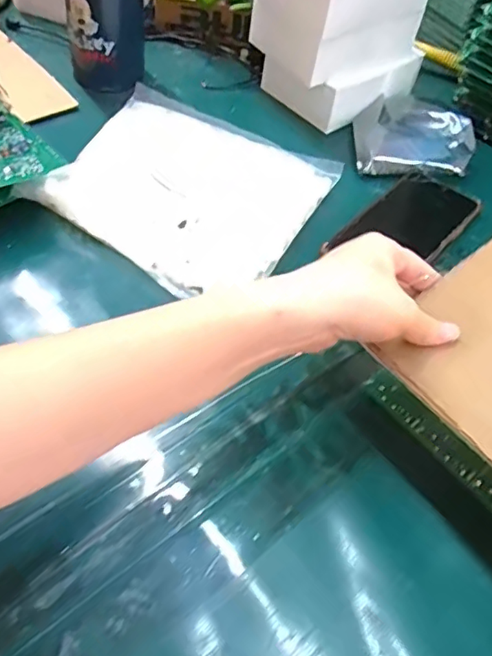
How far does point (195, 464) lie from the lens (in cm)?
35.7

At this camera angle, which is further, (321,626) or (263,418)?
(263,418)

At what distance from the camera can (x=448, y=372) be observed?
1.116 ft

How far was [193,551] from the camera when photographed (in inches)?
12.88

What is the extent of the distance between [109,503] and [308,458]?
0.13 metres

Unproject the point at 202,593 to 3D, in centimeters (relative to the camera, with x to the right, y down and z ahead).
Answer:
(-2.5, 14.8, 31.6)

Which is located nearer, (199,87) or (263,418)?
(263,418)

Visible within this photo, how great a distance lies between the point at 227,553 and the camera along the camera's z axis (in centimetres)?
32.8

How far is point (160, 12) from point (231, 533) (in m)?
0.64

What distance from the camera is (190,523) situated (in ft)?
1.10

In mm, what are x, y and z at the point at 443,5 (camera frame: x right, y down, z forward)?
(240, -394, 672)

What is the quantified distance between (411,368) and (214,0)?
0.51 m

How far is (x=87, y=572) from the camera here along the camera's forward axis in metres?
0.31

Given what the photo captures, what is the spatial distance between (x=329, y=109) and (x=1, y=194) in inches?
13.44

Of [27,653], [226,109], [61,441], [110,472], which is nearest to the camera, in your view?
[61,441]

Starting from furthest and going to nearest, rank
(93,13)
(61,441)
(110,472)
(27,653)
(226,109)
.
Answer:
(226,109), (93,13), (110,472), (27,653), (61,441)

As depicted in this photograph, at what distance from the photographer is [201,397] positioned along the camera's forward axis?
0.28 meters

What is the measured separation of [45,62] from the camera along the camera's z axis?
66.8 cm

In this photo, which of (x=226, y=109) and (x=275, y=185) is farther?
(x=226, y=109)

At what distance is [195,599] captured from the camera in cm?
31.3

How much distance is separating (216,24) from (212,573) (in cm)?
62.9

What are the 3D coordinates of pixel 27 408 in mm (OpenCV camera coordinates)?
(-101, 37, 249)

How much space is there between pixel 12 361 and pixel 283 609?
202 millimetres
